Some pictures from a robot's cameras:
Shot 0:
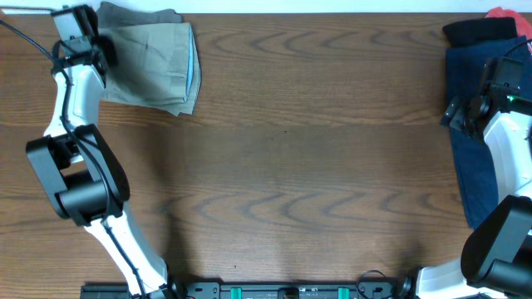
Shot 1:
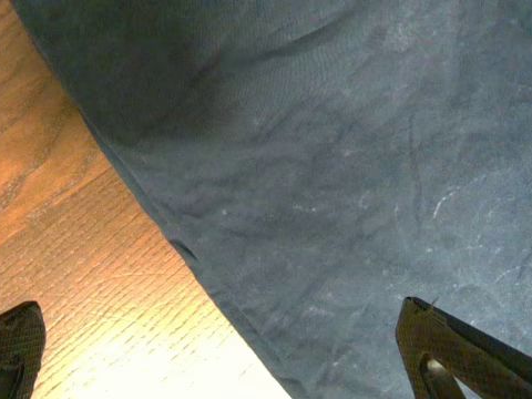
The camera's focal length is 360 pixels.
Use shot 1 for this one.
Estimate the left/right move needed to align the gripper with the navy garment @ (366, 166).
That's 0.088 m to the right.
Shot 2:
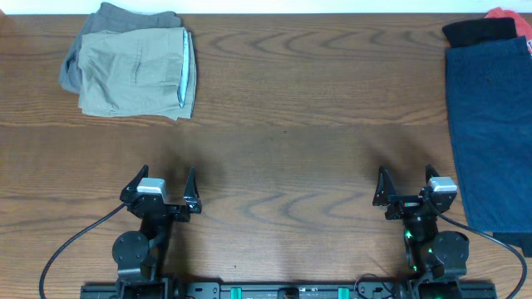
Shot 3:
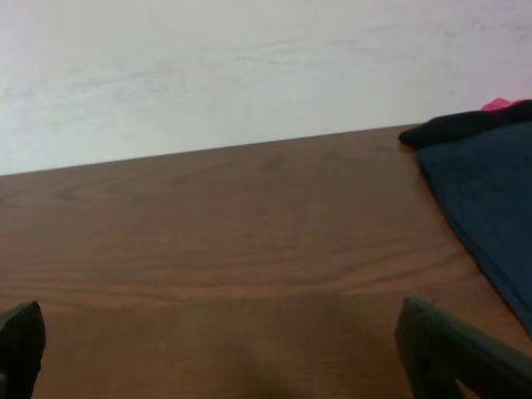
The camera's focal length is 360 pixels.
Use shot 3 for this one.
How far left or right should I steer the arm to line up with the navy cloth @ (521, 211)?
Should be 0.281 m to the right.
